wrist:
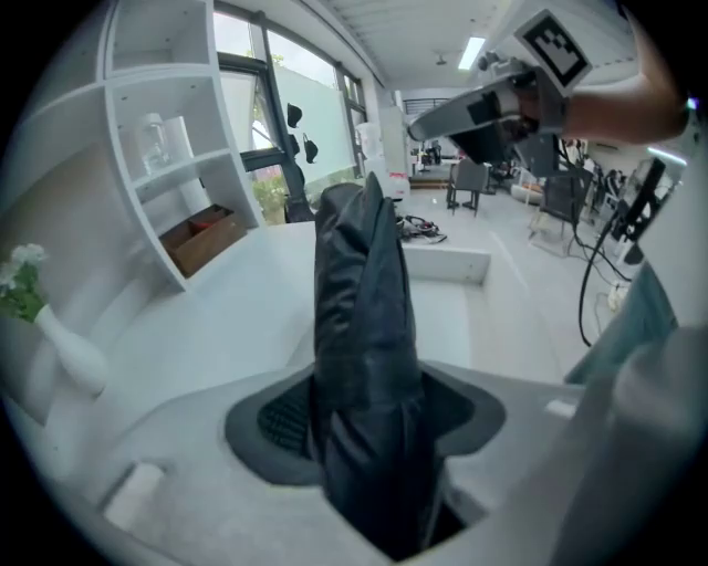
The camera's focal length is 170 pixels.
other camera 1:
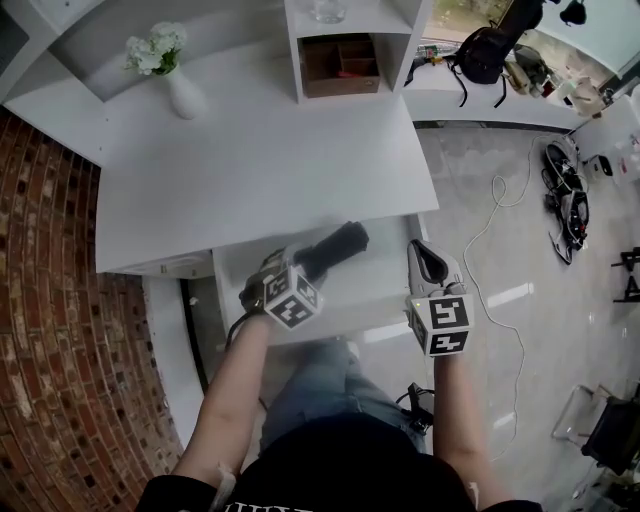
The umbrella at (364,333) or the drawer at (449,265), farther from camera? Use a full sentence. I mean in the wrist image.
Of the umbrella at (364,333) and the drawer at (449,265), the one farther from the camera is the drawer.

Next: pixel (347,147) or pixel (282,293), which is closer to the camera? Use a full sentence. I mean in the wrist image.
Of pixel (347,147) and pixel (282,293), the lower depth value goes to pixel (282,293).

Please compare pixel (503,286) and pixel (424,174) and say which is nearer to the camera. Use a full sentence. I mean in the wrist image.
The nearer to the camera, of pixel (503,286) and pixel (424,174), is pixel (503,286).

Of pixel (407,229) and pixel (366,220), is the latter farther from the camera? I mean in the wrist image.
No.

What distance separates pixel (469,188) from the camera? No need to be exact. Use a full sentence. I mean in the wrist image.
Pixel (469,188) has a depth from the camera of 1765 millimetres.

